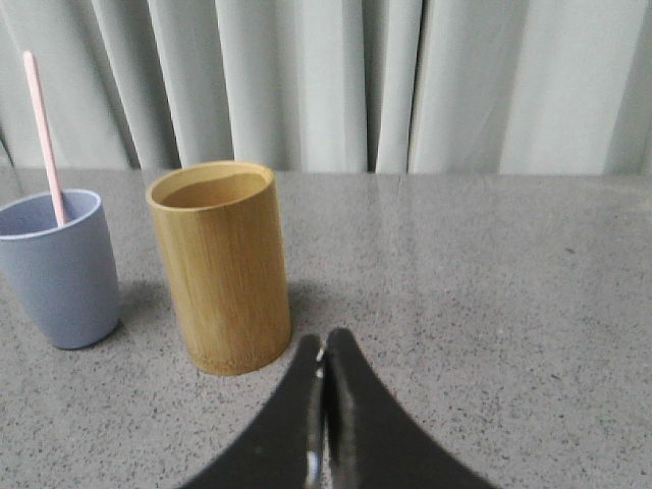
Q: which of pixel (237, 317) and pixel (362, 338) does the camera see from farther away
A: Pixel (362, 338)
Q: In the actual world, pixel (62, 85) is how far from pixel (332, 471)?
A: 74.1 centimetres
Q: Judge whether pixel (62, 85) lies more than 33 centimetres away from the camera.
A: Yep
Q: Say how far pixel (161, 377) is from pixel (237, 317).
A: 7.8 centimetres
Q: Any idea how far pixel (306, 47) is from pixel (45, 293)?
A: 42.2 centimetres
Q: Distance of pixel (332, 471) from the lens?
A: 9.3 centimetres
